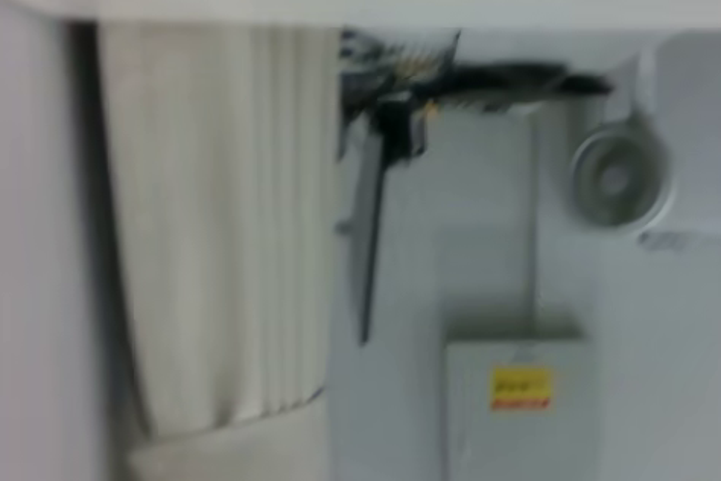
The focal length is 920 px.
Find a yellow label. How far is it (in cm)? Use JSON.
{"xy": [519, 387], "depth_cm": 304.4}
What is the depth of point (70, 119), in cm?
67.2
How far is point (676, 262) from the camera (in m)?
2.966
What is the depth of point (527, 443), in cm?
308.3
